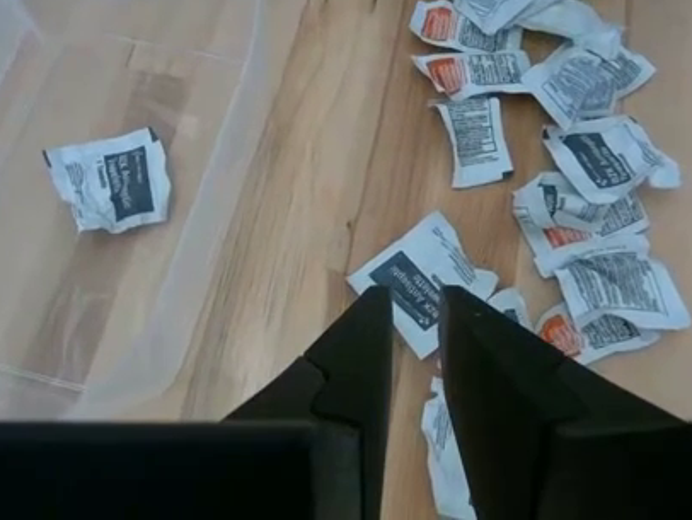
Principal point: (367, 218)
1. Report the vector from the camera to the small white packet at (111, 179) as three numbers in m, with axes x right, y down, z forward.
(-0.120, -0.018, 0.259)
